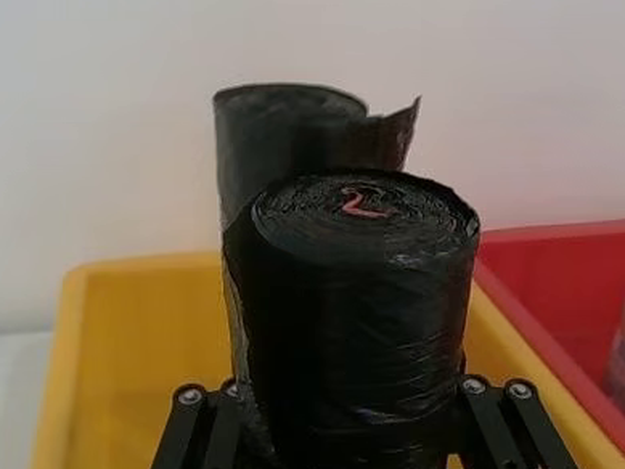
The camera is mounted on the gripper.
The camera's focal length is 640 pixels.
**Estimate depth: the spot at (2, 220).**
Approx. 32.9 cm

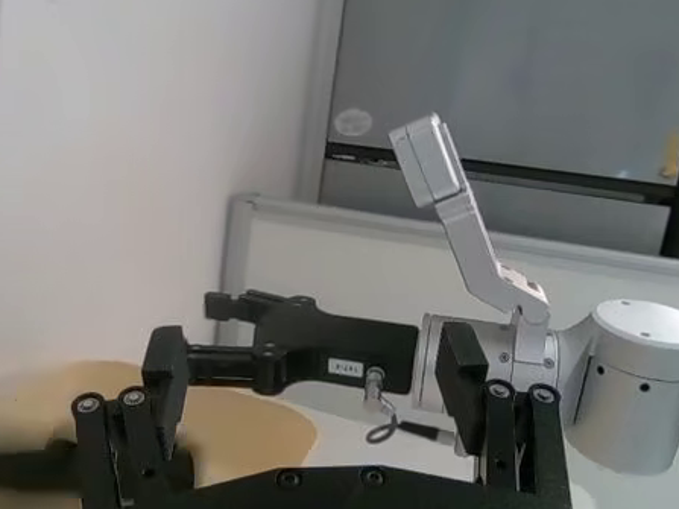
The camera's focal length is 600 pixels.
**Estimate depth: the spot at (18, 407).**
Approx. 46.9 cm

